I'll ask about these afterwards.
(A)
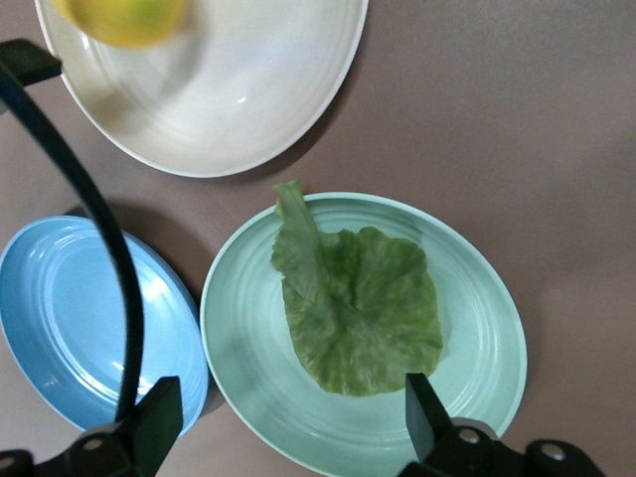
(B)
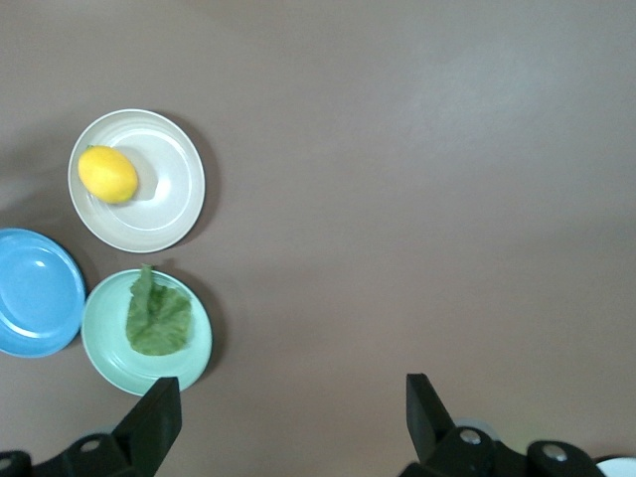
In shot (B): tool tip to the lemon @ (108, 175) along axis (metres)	0.35
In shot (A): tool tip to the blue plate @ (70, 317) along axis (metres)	0.16
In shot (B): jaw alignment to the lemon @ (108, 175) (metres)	left by 0.26 and up by 0.10
